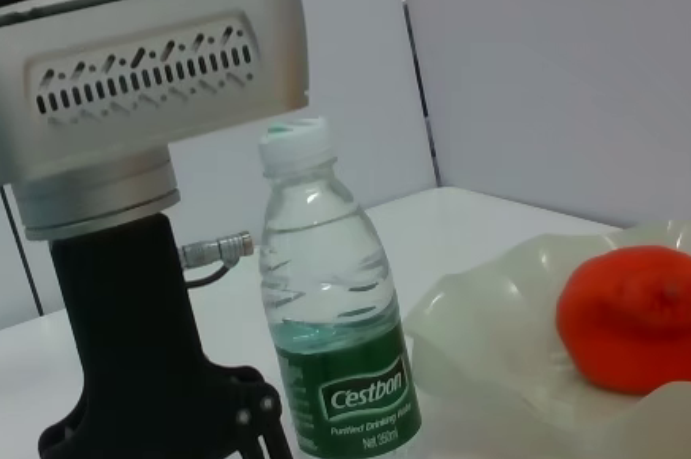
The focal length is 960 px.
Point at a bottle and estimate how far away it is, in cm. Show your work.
Pixel: (339, 315)
Endpoints: (270, 329), (397, 299)
Size in pixels = √((397 - 270)² + (329 - 299)²) = 130 px
True size ≈ 5.8 cm
Distance = focal length × true size / size in pixels = 960 × 5.8 / 130 = 42.8 cm
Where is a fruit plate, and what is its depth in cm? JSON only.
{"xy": [536, 379], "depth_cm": 51.3}
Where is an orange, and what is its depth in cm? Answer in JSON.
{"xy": [645, 315], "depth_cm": 45.6}
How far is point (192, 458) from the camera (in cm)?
34.2
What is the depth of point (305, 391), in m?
0.430
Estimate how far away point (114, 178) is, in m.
0.317
